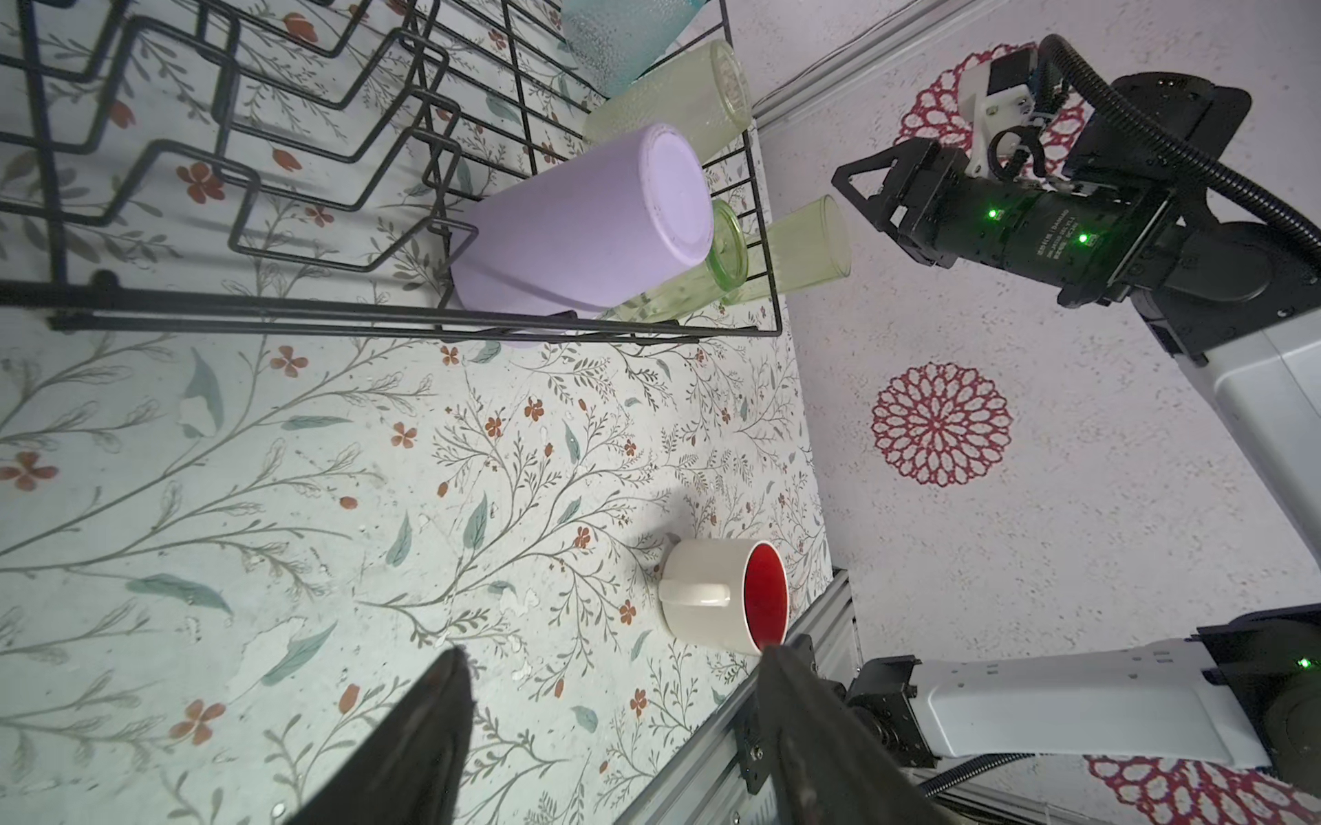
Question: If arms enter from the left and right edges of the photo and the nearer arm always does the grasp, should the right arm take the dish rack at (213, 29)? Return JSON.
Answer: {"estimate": "no"}

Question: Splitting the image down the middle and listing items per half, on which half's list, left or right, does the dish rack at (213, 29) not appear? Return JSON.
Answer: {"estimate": "right"}

